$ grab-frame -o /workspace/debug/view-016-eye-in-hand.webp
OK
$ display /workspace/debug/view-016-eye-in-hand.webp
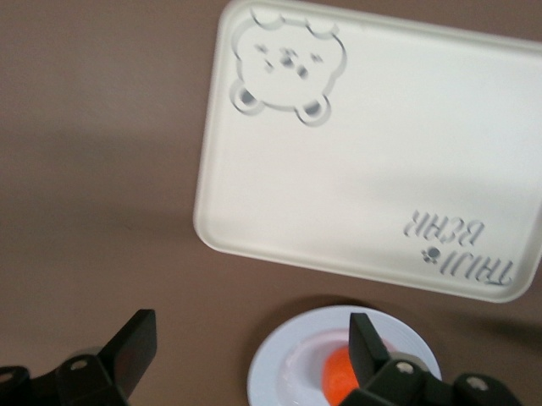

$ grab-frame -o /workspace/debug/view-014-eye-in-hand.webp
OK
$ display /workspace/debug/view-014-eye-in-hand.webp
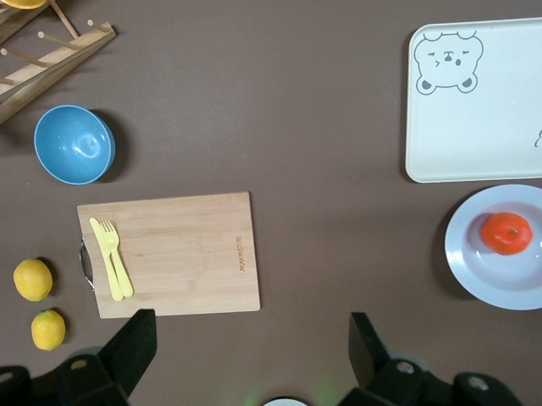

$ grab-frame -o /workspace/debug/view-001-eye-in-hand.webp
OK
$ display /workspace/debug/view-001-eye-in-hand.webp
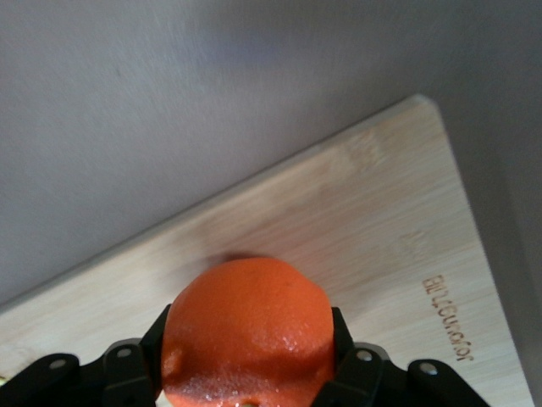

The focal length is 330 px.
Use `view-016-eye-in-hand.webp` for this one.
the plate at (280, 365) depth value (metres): 0.385
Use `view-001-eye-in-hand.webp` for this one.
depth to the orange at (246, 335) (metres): 0.115
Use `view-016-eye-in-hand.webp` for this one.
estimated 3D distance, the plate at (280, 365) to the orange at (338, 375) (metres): 0.070
